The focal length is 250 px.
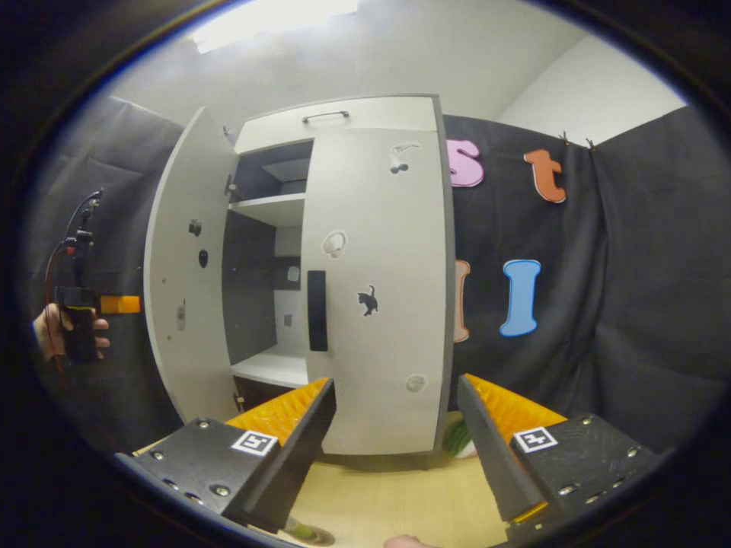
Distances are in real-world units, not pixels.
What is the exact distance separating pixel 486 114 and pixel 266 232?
2.366m

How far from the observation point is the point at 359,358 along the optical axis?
44.7 centimetres

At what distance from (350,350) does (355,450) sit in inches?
12.29

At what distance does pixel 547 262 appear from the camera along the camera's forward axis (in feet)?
2.378

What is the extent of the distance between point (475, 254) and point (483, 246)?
0.145 feet

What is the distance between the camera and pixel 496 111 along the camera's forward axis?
158.3 centimetres

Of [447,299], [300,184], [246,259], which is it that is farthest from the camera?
[300,184]

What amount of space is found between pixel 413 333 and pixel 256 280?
0.508m

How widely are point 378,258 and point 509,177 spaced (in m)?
0.700

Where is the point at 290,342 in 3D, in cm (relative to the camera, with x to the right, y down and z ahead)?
(-27.1, 26.9, 80.6)

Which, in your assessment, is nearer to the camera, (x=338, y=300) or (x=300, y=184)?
(x=338, y=300)

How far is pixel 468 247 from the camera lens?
0.768 m

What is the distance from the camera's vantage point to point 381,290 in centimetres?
44.6

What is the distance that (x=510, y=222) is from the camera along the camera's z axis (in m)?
0.741

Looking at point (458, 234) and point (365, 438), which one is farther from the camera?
point (458, 234)

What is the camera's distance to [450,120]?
2.519 feet

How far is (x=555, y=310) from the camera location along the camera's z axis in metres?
0.718

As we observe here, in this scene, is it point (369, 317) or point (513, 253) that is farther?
point (513, 253)

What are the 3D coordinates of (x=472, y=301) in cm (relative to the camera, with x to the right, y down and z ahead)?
(36.6, 10.5, 77.5)

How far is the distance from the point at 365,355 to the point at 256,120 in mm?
764

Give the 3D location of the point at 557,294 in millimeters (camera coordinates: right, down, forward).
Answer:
(731, 85, 719)

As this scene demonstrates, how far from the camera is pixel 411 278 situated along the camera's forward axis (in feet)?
1.441

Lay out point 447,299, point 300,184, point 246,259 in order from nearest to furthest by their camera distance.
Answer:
point 447,299, point 246,259, point 300,184
